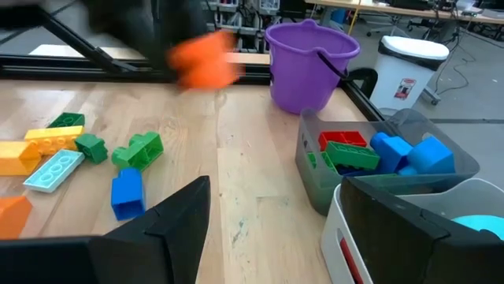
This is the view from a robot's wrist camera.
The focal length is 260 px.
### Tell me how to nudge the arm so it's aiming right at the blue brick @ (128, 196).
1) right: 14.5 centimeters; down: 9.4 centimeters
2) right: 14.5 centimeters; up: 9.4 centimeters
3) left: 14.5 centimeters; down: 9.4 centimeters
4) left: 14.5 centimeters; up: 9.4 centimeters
3

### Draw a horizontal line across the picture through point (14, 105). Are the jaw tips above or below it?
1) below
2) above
1

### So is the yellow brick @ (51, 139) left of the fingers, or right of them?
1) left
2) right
1

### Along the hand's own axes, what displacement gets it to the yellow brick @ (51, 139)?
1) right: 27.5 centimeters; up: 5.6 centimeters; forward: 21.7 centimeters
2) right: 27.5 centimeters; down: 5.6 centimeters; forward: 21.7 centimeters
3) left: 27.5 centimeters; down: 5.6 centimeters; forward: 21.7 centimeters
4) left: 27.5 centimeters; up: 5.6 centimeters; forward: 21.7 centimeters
3

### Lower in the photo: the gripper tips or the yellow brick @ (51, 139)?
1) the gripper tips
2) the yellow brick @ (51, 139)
1

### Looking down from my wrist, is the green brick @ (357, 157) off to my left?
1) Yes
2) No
2

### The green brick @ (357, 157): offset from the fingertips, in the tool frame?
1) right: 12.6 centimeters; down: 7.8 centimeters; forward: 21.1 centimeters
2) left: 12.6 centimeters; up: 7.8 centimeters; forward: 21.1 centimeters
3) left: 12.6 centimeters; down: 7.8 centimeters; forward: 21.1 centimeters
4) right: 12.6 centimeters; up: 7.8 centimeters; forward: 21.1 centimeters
1

